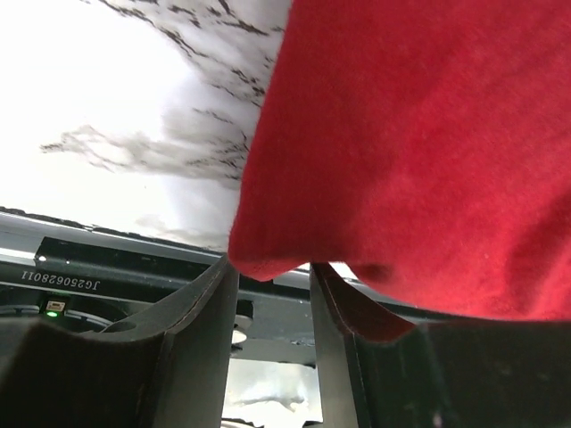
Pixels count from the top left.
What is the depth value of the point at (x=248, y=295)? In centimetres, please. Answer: Its depth is about 19.5 cm.
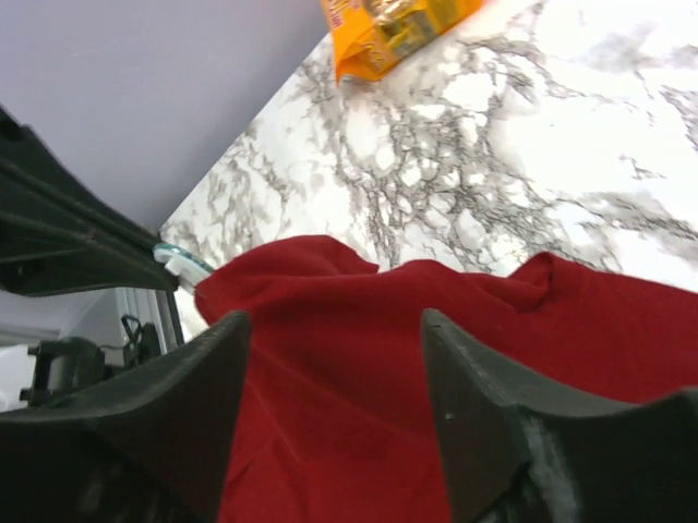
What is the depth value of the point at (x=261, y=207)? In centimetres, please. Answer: Its depth is about 55.2 cm.
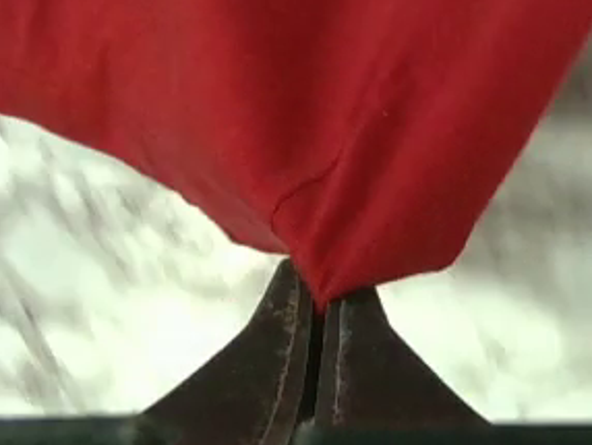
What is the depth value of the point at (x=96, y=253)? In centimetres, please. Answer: Its depth is about 56.0 cm.
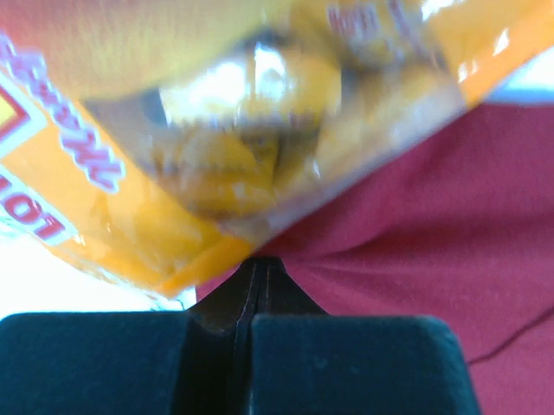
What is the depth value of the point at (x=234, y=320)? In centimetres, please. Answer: Its depth is about 7.1 cm.
